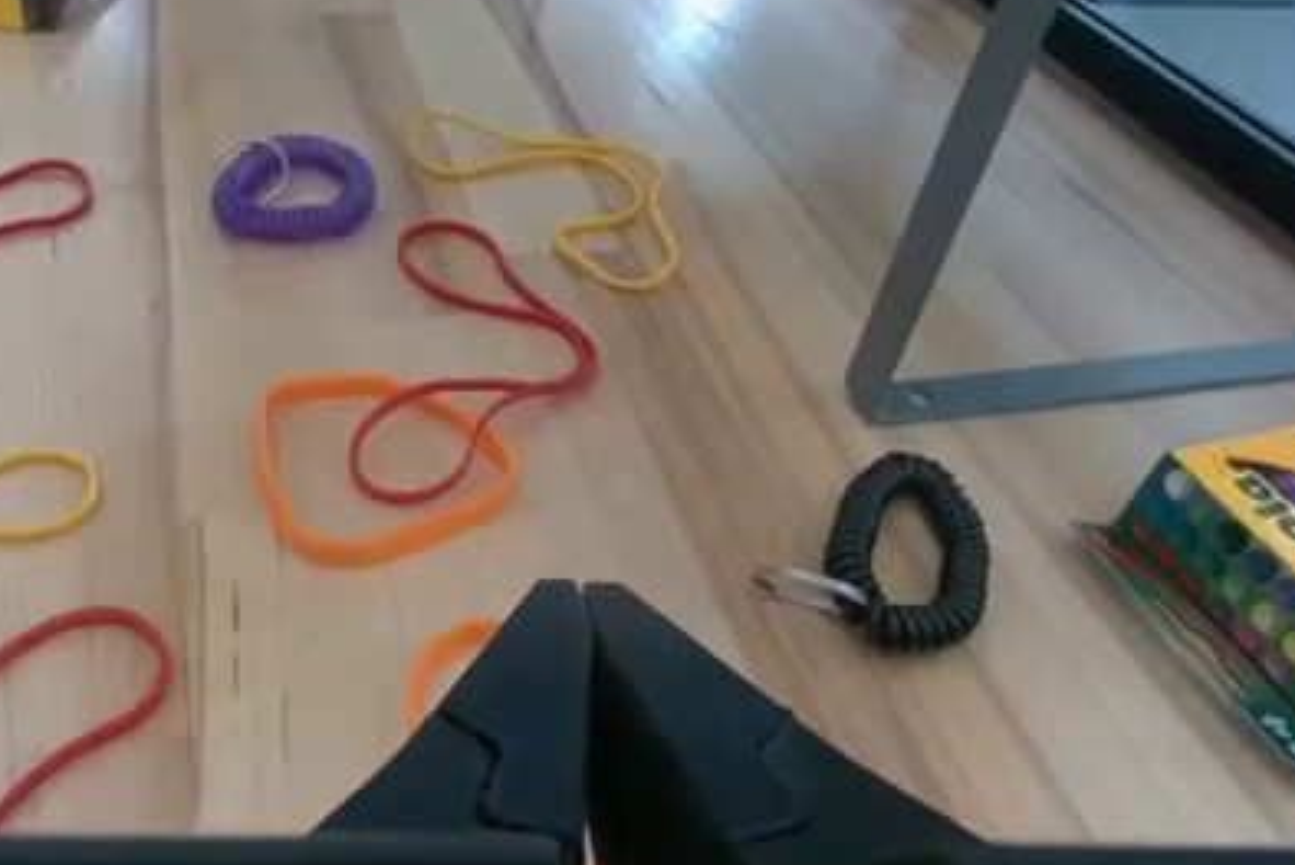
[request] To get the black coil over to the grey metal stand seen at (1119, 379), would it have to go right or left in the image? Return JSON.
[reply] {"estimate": "right"}
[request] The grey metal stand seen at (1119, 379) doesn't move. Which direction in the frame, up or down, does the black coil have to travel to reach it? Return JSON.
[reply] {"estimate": "up"}
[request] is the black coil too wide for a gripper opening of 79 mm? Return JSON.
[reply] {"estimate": false}
